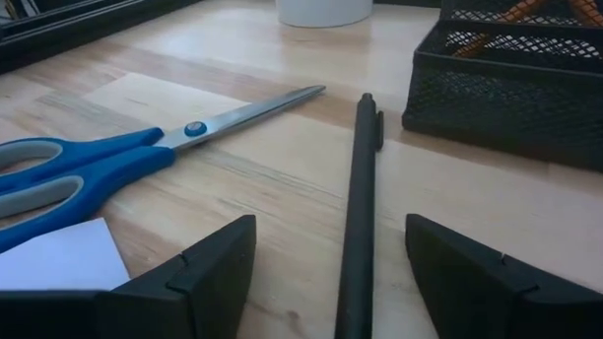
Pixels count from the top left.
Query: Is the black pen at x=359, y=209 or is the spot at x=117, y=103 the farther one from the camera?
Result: The farther one is the spot at x=117, y=103.
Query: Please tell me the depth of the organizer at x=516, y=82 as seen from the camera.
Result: 13.2 cm, roughly.
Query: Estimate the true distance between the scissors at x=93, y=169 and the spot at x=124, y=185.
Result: approx 1.5 cm
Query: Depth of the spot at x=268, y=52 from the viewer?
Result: About 26.7 cm.
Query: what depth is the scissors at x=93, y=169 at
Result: Looks like 14.3 cm.
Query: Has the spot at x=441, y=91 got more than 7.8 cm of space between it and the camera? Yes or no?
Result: Yes.
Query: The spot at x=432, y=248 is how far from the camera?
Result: Approximately 8.8 cm.
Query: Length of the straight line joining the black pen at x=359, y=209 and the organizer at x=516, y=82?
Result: Best guess: 8.7 cm.
